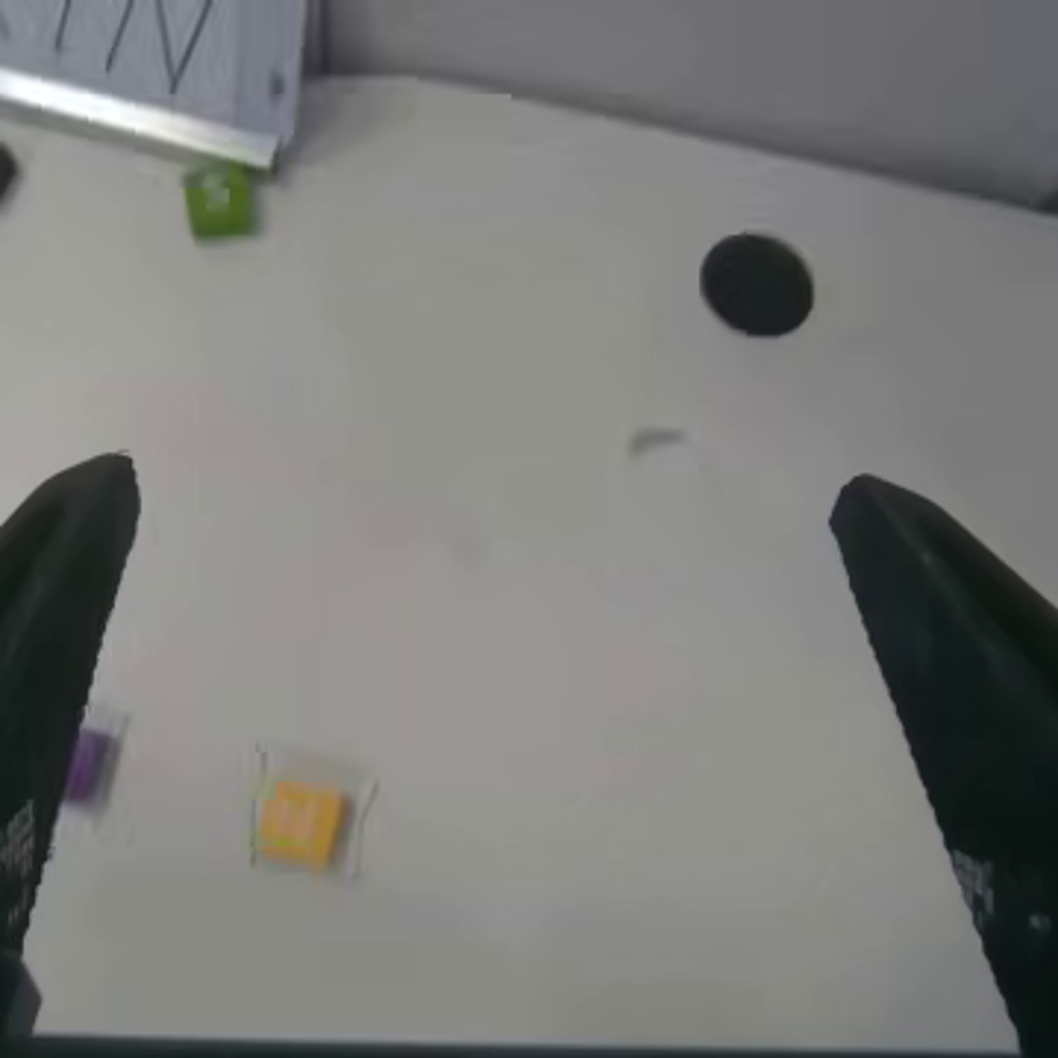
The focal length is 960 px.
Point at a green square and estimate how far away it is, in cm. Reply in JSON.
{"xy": [218, 189], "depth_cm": 45.9}
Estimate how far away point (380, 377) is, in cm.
45.8
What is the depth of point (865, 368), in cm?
47.4
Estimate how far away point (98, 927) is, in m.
0.387
